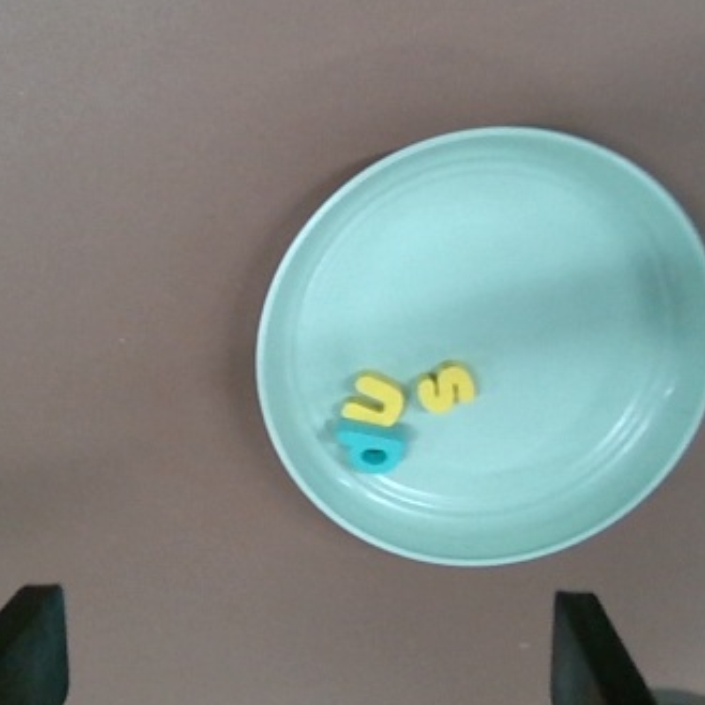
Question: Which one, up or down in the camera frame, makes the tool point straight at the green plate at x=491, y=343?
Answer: Should be up.

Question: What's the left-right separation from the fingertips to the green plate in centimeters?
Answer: Close to 6.7 cm to the right.

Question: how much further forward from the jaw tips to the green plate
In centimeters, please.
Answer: It's 21.3 cm.

